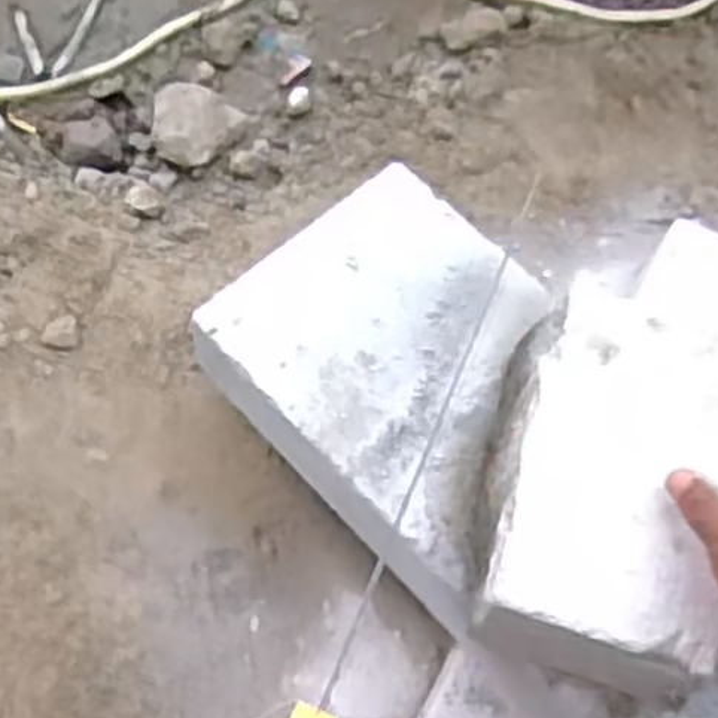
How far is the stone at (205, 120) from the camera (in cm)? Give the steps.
Edge pixels: (151, 125), (247, 125)
True size ~ 9.7 cm
Size in pixels = 247 - 151 = 96 px
Focal length ~ 980 px
Distance = focal length * true size / size in pixels = 980 * 9.7 / 96 = 99.0 cm
